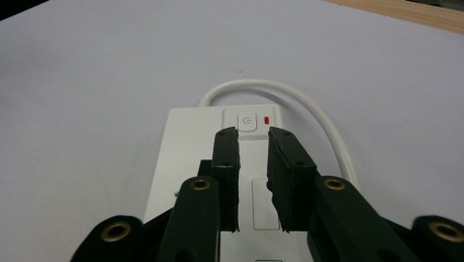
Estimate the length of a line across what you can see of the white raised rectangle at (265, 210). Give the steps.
Actual size: about 2.9 cm
Edge pixels: (264, 178), (266, 229)
Size in pixels = sqrt((266 - 264)^2 + (229 - 178)^2) = 51 px
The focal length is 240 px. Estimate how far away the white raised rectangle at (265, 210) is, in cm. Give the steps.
Distance from the camera = focal length * actual size / size in pixels = 240 * 2.9 / 51 = 13.6 cm
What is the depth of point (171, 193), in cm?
14.1
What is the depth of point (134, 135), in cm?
20.1
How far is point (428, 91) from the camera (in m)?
0.20
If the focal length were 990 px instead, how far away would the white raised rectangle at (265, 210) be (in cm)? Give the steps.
Distance from the camera = focal length * actual size / size in pixels = 990 * 2.9 / 51 = 56.3 cm
